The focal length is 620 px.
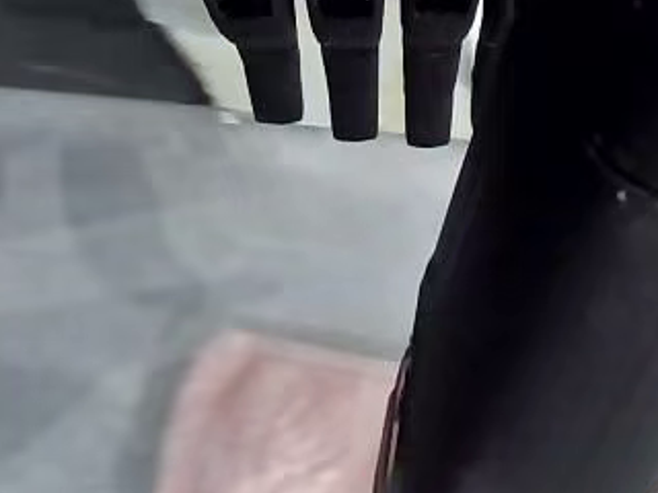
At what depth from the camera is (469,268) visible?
0.061 metres

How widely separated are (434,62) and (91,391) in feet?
0.774

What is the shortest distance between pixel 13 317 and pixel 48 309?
0.019 metres

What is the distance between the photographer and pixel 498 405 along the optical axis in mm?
62

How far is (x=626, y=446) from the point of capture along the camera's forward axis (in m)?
0.058

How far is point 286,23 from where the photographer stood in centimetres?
13.2

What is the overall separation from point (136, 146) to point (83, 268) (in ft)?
0.228

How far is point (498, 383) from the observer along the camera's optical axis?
0.061 metres

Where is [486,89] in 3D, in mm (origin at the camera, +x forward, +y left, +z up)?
(58, -15, 15)

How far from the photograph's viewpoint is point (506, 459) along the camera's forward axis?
6.4 cm

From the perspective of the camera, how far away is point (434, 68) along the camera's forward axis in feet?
0.476

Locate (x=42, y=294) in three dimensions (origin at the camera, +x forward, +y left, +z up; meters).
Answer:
(0.342, 0.137, -0.022)

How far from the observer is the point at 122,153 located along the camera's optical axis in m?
0.362

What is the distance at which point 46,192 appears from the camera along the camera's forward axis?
14.46 inches

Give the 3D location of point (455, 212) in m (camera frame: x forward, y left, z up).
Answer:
(0.067, -0.014, 0.004)
